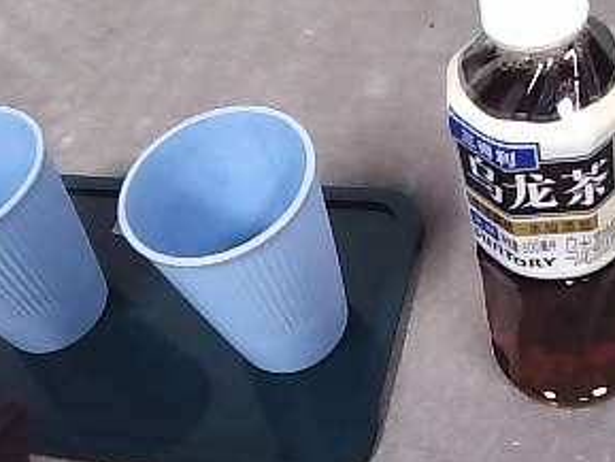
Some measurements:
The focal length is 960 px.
### please estimate depth for the spot at 175,448
0.433 m.

### what is distance of the spot at 284,288 to the camera
0.387 m.

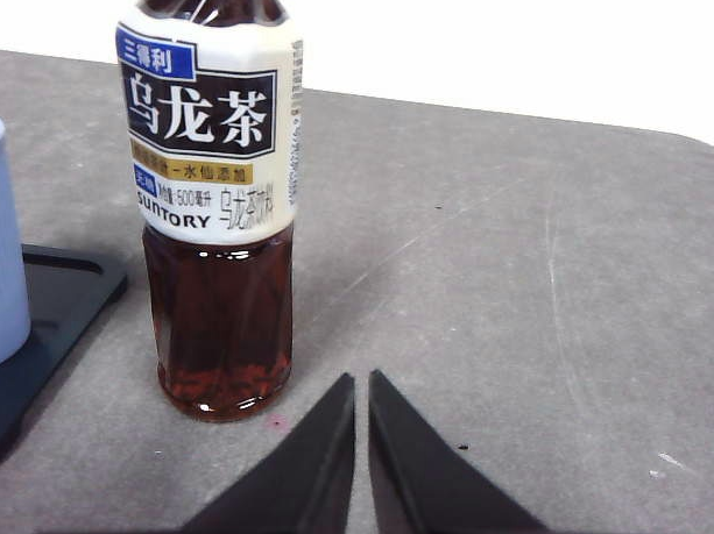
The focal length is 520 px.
### please estimate depth for the spot at 457,406
0.268 m.

### what is distance of the spot at 532,108 to the camera
0.670 m.

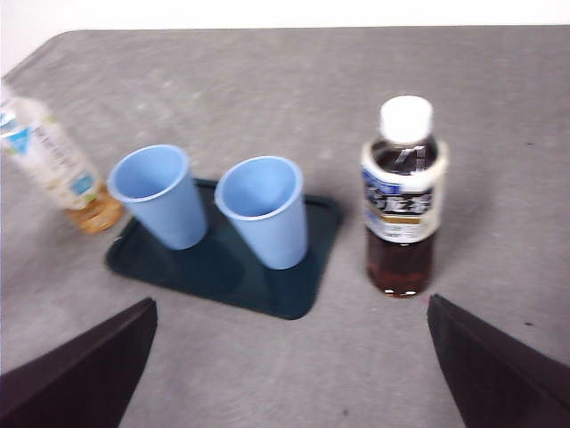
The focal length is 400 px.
### please estimate depth for the spot at 521,172
0.468 m.

### what is distance of the spot at 326,309 to the camera
0.404 m.

